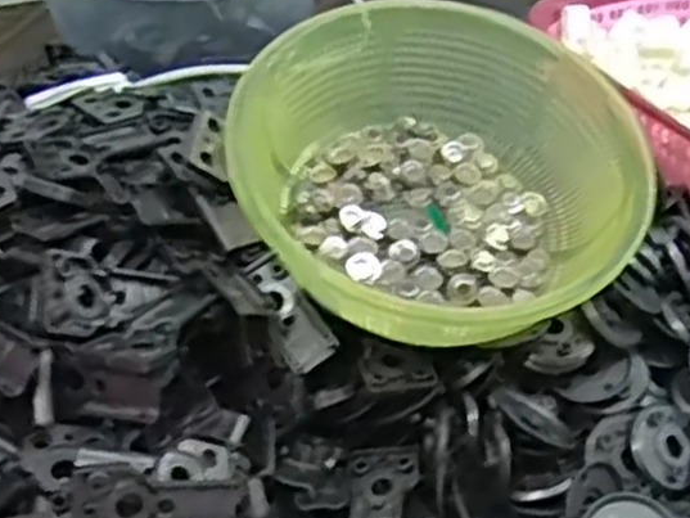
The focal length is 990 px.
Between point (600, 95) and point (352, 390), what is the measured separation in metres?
0.188

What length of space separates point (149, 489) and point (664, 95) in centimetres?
41.3

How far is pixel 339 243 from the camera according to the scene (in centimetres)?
47.5

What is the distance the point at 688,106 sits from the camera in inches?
24.07

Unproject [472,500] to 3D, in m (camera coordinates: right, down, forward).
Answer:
(0.059, 0.112, 0.453)

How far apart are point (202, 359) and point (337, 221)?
9.3cm

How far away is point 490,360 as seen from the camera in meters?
0.462

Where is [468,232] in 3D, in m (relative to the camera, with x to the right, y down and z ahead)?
(0.062, -0.013, 0.492)

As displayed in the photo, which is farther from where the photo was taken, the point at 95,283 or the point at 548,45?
the point at 548,45

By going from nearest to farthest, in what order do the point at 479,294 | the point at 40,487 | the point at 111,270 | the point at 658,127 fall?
the point at 40,487
the point at 111,270
the point at 479,294
the point at 658,127

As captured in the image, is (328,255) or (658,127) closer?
(328,255)

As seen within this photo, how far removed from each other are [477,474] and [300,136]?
0.625 ft

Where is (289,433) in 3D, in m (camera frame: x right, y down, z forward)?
(-0.025, 0.079, 0.450)

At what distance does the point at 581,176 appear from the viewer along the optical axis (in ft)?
1.629

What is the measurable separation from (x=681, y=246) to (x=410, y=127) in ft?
0.515

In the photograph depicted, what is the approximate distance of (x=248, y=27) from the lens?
0.791 m

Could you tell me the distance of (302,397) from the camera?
1.458ft

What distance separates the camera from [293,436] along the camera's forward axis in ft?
1.492

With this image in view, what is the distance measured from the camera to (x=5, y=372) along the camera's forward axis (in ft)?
1.286

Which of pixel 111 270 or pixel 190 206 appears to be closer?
pixel 111 270

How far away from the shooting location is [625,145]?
1.556ft

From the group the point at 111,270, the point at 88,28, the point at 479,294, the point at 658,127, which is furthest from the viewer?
the point at 88,28

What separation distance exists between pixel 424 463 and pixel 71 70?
1.402 feet
